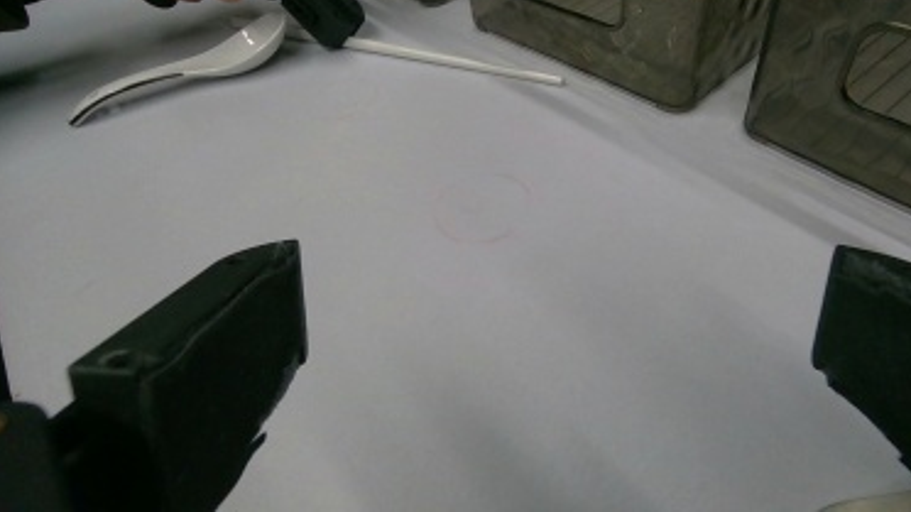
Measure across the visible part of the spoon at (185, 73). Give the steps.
True span ~ 13.2 cm
Edges: (69, 124), (283, 31)
Span in pixels = sqrt((283 - 69)**2 + (124 - 31)**2) = 233 px
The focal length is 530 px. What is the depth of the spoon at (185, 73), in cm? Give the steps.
Depth = focal length * true span / span in pixels = 530 * 13.2 / 233 = 30.0 cm
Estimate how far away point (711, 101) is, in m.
0.241
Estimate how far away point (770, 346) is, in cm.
15.9
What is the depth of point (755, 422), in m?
0.145
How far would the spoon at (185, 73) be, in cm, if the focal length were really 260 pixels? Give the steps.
Depth = focal length * true span / span in pixels = 260 * 13.2 / 233 = 14.7 cm
